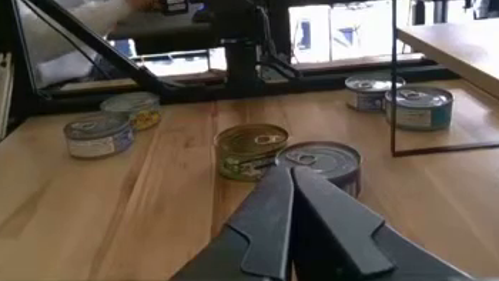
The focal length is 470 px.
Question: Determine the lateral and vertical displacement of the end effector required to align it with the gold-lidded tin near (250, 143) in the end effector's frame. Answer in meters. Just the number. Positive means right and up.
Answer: [-0.014, -0.164]

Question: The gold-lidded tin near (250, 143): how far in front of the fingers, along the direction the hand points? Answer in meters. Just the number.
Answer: 0.375

